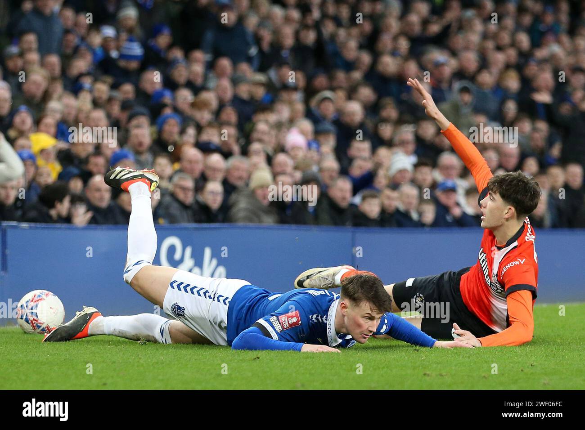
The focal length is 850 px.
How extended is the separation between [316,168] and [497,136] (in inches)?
178

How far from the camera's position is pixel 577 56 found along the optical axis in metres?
18.6

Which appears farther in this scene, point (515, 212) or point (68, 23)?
point (68, 23)

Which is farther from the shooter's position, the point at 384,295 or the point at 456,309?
the point at 456,309

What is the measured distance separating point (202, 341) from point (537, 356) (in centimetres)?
267

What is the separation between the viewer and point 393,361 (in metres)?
5.96

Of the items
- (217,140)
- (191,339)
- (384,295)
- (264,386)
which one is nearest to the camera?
(264,386)

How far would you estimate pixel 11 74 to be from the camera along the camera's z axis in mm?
12172

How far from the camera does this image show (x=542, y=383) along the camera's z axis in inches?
205

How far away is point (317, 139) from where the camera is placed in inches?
533

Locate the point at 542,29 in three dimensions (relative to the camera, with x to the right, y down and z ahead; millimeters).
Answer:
(5714, -4246, 19438)

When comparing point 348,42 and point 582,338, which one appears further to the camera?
point 348,42

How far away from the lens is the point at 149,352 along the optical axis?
254 inches

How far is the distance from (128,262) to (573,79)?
1318 cm

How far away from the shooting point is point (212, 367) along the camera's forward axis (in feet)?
18.4

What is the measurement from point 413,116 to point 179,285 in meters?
9.32

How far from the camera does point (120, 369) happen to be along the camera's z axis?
5.58 m

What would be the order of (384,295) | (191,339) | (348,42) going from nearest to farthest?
1. (384,295)
2. (191,339)
3. (348,42)

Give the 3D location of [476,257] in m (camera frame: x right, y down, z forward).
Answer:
(2.39, 0.56, 11.05)

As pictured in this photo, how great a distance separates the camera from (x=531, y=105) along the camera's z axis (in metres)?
16.6

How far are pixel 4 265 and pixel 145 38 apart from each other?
627 centimetres

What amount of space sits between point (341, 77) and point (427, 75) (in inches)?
76.3

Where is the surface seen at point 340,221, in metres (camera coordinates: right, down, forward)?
(0.66, 0.10, 11.68)
